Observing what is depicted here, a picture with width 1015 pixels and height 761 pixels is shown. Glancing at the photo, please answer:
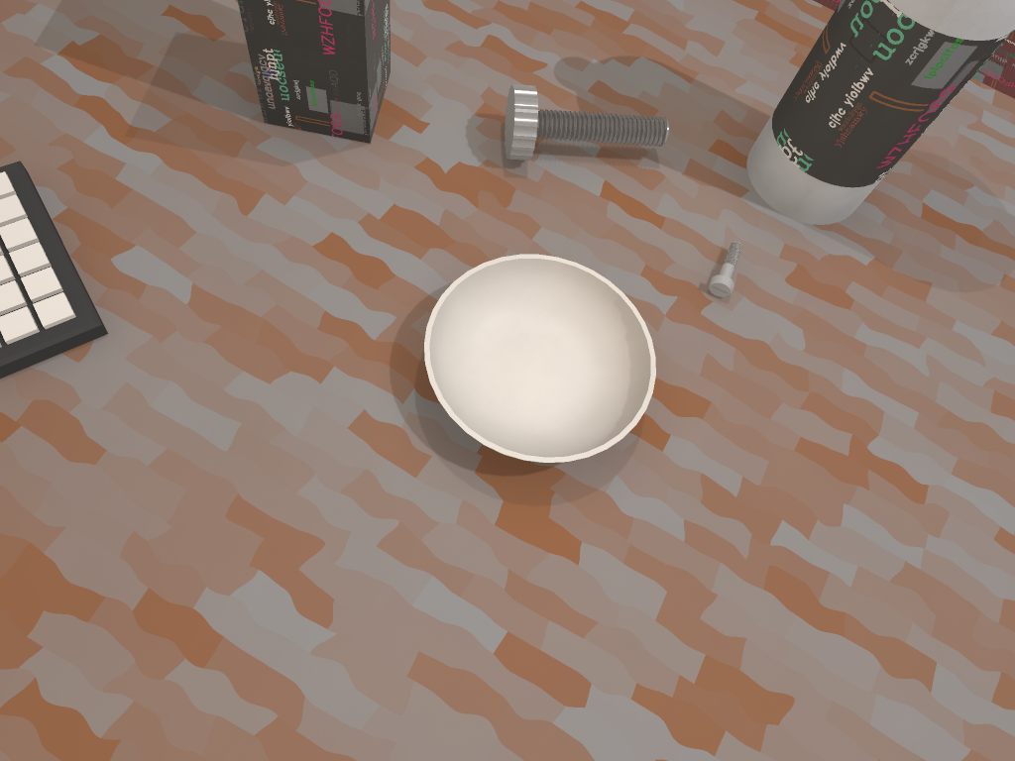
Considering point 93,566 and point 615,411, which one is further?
point 615,411

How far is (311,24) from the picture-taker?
1.354ft

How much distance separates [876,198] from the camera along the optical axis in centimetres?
53.6

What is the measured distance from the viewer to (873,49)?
0.402 m

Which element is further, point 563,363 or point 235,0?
point 235,0

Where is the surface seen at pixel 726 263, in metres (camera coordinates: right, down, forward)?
(0.145, -0.078, 0.477)

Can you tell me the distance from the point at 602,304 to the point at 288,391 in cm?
19.1

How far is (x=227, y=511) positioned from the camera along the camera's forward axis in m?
0.373

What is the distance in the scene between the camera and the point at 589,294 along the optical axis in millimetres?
439

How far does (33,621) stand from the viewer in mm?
339

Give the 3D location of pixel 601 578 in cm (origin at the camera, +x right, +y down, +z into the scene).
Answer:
(5.0, 10.6, 38.4)

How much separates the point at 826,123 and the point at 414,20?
0.311 metres

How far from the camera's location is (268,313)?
1.396 ft

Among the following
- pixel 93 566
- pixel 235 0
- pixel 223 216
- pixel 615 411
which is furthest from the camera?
pixel 235 0

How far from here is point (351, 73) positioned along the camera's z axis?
441 millimetres

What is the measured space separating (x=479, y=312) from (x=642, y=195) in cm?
16.1
